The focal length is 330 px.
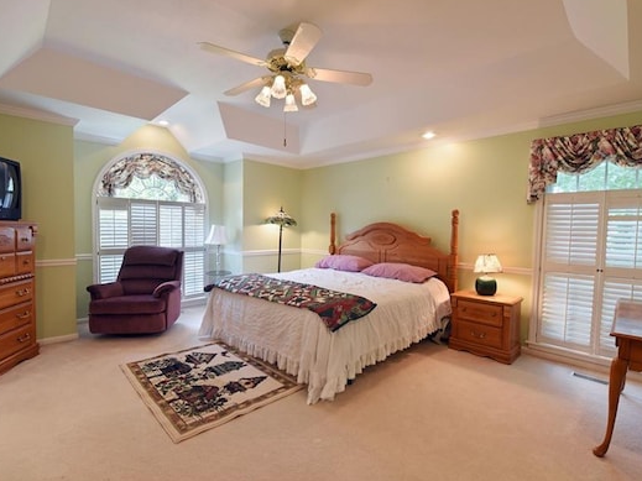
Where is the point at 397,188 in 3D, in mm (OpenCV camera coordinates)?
(1105, -750, 4833)

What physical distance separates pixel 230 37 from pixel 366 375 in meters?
3.13

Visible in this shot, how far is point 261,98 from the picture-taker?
108 inches

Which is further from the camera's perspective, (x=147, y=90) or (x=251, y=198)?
(x=251, y=198)

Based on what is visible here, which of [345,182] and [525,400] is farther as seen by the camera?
[345,182]

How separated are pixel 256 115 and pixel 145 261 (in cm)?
252

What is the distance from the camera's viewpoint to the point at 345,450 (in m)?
2.06

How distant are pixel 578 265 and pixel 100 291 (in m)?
5.27

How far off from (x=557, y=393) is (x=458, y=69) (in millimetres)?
3006

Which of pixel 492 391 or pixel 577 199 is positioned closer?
pixel 492 391

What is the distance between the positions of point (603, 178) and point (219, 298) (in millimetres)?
4197

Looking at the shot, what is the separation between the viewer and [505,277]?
3858mm

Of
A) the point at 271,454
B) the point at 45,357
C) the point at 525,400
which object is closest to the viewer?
the point at 271,454

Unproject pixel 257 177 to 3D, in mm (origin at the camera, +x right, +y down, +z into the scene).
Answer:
(-1083, -1077, 5697)

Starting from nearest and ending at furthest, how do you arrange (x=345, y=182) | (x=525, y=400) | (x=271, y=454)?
(x=271, y=454)
(x=525, y=400)
(x=345, y=182)

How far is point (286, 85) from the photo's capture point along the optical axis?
8.60 ft

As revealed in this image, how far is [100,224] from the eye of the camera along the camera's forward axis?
467 centimetres

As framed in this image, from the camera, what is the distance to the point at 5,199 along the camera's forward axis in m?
3.14

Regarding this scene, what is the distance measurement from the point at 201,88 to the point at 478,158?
329 centimetres

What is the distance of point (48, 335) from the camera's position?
12.3 feet

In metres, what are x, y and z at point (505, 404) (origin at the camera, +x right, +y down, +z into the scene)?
(1.44, 1.29, 2.62)

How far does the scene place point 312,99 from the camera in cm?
273

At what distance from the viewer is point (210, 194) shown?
224 inches
